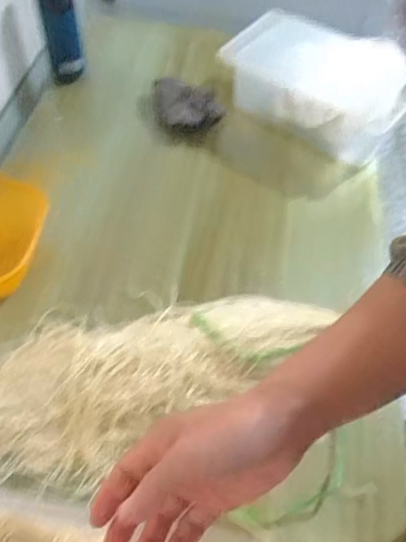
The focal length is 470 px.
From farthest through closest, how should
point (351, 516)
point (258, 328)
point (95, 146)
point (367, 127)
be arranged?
point (95, 146), point (367, 127), point (258, 328), point (351, 516)

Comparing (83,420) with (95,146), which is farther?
(95,146)

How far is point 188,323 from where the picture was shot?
56.8cm

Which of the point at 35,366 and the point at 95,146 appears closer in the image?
the point at 35,366

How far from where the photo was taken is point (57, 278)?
76.5 cm

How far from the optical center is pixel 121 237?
0.772 meters

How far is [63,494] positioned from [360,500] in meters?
0.301

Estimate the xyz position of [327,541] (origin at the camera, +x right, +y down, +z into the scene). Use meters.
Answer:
(0.123, 0.266, 0.468)

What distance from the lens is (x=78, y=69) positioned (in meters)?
0.880

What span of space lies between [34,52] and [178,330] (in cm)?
61.2

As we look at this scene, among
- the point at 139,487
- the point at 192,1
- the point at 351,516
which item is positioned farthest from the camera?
the point at 192,1

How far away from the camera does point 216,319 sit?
572mm

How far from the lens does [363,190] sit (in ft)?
2.430

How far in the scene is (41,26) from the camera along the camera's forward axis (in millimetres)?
814

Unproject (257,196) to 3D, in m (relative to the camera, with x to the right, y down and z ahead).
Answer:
(0.085, -0.117, 0.736)

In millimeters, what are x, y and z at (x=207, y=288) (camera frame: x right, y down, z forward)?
(8, 29, 780)

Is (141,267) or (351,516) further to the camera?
(141,267)

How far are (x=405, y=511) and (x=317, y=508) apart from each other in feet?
0.296

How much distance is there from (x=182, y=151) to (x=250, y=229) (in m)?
0.174

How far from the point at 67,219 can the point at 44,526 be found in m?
0.508

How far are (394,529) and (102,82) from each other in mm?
846

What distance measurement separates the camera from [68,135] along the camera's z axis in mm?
834

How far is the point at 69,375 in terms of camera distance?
0.502 m
